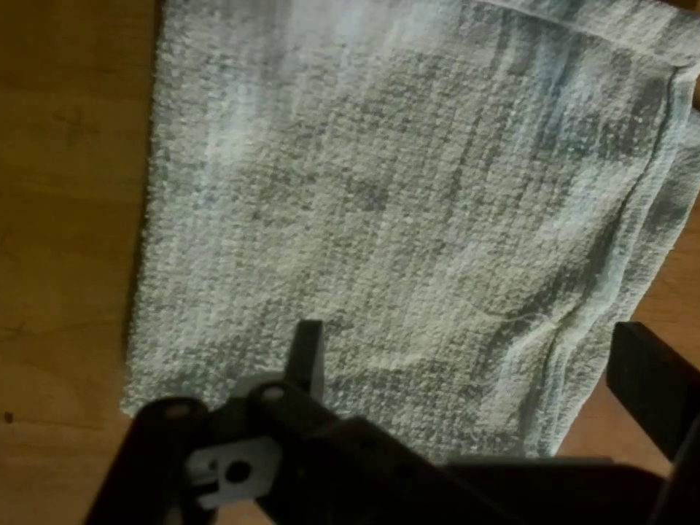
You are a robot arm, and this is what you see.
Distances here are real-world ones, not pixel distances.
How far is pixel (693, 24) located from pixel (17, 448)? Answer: ~13.6 inches
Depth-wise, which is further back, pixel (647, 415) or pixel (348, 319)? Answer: Pixel (348, 319)
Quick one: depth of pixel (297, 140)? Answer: ~8.0 inches
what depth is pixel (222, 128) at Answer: ~7.9 inches
